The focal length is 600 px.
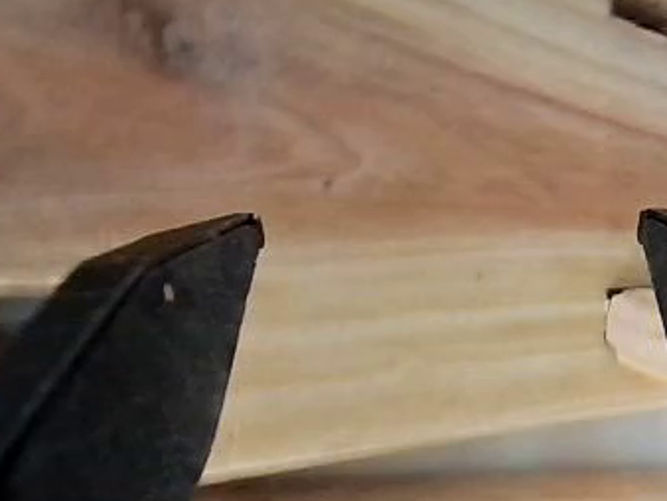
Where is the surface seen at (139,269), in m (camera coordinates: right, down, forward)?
(-0.022, 0.002, 0.075)

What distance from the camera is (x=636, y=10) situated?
6.90 inches

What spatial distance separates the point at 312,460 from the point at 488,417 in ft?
0.150

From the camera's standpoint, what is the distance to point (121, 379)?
0.223 feet

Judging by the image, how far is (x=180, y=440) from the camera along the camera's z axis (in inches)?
3.23

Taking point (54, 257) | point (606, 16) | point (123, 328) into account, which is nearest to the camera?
point (123, 328)

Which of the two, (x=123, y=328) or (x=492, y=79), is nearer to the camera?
(x=123, y=328)

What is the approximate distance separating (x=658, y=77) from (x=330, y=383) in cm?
13.8

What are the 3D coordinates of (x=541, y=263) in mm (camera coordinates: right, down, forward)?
(56, 4, 155)

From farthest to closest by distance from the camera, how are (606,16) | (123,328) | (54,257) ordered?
1. (606,16)
2. (54,257)
3. (123,328)

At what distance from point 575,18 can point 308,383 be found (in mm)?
124

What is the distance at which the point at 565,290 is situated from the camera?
0.158 m

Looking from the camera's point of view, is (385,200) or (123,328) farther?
(385,200)

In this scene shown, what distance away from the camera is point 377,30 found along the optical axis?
0.136 metres

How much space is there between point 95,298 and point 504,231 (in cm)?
10.6

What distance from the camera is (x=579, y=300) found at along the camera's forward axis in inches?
6.30

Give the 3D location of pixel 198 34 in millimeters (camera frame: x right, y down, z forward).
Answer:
(-27, -43, 121)

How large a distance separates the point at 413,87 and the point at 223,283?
0.240 feet

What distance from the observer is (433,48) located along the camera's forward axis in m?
0.142

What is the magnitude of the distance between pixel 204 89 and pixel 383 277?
0.183 feet

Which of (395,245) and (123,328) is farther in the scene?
(395,245)

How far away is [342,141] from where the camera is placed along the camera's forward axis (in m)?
0.133

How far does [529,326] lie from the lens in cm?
15.4
